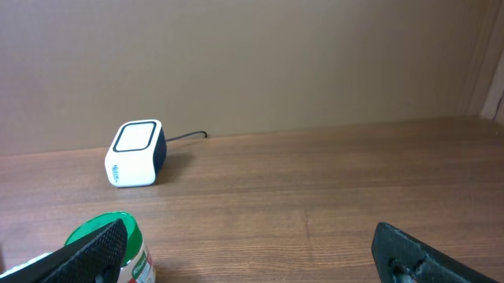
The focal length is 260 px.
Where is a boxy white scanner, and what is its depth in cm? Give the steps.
Location: (135, 156)
Endpoints: (107, 153), (165, 153)
Apparent size = 165 - 107 = 58 px
Physical size: about 10.4 cm
Depth = focal length * physical size / apparent size = 260 * 10.4 / 58 = 46.6 cm
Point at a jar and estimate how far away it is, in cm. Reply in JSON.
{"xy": [137, 268], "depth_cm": 24.8}
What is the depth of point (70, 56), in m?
0.558
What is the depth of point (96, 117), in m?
0.625
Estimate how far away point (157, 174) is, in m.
0.508
